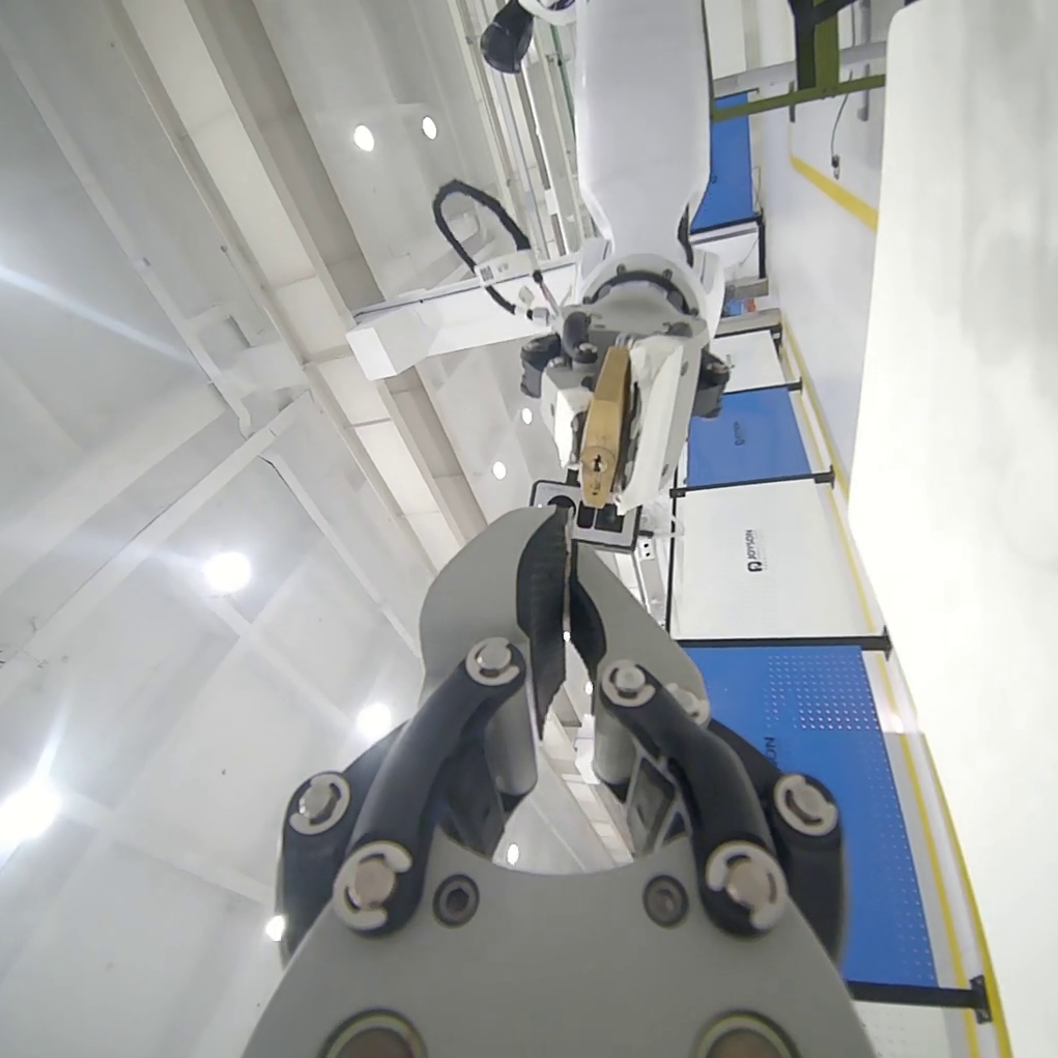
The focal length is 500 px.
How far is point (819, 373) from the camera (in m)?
3.682
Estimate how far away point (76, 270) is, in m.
2.031
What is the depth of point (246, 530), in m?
2.717
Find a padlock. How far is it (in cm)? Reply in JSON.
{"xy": [604, 430], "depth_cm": 15.1}
